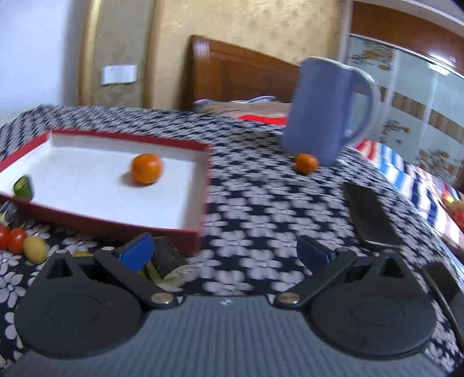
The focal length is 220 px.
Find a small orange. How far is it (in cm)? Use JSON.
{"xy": [306, 163], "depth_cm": 37.4}
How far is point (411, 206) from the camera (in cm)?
33.8
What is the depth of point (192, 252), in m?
0.19
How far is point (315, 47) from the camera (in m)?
1.91
